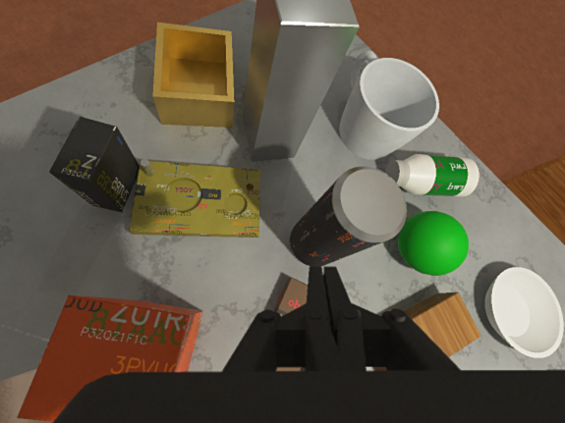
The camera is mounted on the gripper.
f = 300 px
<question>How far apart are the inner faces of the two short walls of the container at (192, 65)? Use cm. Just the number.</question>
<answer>7.7</answer>
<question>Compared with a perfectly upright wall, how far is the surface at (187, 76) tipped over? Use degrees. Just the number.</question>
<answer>90</answer>
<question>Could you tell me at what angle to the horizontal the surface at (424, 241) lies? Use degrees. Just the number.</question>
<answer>50</answer>
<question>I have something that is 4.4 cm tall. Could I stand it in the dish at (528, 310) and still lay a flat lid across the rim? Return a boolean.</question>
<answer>false</answer>
